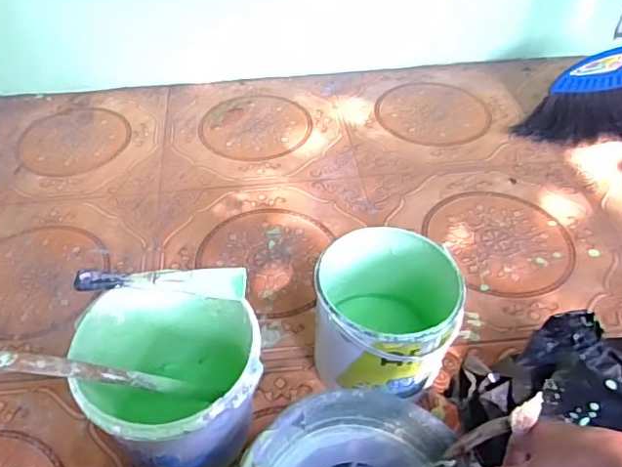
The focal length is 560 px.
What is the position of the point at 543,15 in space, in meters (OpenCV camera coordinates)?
(0.541, -0.514, 1.376)

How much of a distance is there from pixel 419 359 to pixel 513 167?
1.955 ft

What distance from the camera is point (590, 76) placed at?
1234 millimetres

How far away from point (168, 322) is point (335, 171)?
525 mm

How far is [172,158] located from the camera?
114.8cm

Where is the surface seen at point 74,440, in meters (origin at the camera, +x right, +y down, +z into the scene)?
(-0.318, 0.277, 0.719)

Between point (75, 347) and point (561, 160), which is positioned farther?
point (561, 160)

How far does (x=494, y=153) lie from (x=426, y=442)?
28.61 inches

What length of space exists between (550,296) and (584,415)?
0.341 metres

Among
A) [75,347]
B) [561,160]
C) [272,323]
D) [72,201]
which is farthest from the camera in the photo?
[561,160]

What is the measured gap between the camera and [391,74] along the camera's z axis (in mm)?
1409

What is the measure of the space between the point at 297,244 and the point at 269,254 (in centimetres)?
5.3

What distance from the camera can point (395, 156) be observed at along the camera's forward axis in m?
1.172

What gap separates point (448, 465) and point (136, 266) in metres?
0.608

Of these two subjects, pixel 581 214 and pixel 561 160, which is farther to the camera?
pixel 561 160

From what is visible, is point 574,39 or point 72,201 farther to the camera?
point 574,39

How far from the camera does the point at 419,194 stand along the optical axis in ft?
3.564

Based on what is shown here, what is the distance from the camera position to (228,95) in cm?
132.2

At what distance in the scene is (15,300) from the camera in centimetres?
88.1

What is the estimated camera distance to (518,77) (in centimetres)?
140.7

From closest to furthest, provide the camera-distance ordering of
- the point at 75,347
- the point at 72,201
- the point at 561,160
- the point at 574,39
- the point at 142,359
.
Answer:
the point at 75,347
the point at 142,359
the point at 72,201
the point at 561,160
the point at 574,39

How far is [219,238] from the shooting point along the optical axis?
3.242 ft

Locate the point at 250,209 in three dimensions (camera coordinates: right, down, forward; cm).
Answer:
(-11.8, -4.5, 104.9)
